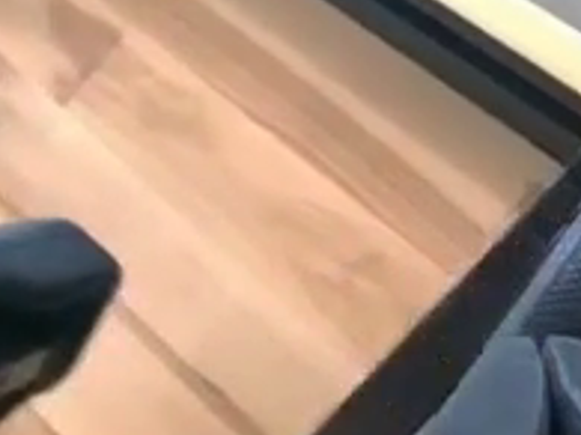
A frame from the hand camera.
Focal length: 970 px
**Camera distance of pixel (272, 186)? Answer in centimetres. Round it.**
~32 centimetres

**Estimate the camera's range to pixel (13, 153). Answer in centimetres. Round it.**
~37 centimetres

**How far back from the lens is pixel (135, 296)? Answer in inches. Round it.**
~13 inches

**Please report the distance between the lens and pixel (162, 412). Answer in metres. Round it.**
~0.32 metres

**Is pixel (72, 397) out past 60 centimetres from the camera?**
No

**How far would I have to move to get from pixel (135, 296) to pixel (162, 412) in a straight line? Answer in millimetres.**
~40 millimetres

